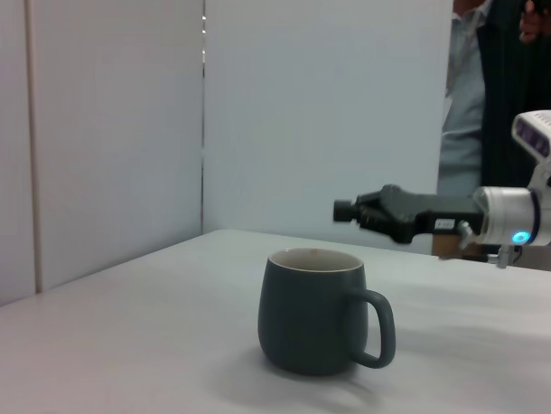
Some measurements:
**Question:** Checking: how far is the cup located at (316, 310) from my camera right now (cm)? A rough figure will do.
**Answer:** About 43 centimetres

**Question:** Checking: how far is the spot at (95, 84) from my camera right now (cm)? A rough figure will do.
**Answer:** About 67 centimetres

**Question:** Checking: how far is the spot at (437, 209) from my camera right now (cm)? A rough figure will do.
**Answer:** About 50 centimetres

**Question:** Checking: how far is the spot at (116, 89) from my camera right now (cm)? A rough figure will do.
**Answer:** About 72 centimetres

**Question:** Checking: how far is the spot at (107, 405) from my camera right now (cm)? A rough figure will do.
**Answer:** About 39 centimetres

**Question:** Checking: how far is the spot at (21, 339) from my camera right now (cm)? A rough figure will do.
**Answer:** About 50 centimetres

